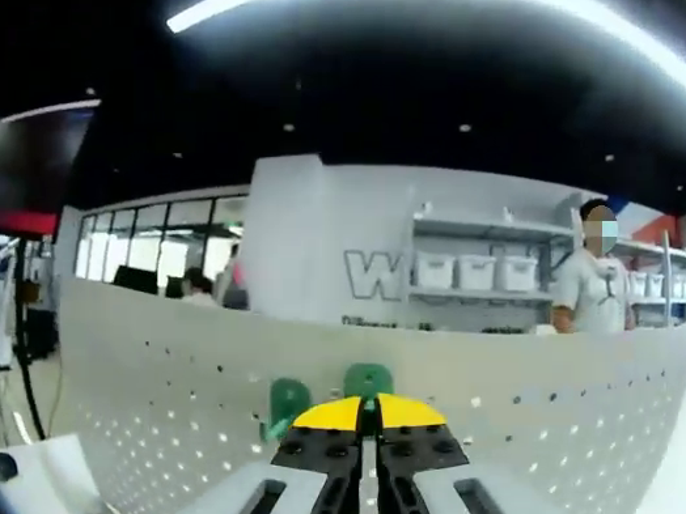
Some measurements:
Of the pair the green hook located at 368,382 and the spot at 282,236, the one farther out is the spot at 282,236.
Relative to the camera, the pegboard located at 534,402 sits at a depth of 0.4 feet.
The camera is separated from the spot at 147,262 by 12.4 feet.
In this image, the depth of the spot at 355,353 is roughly 0.5 feet.
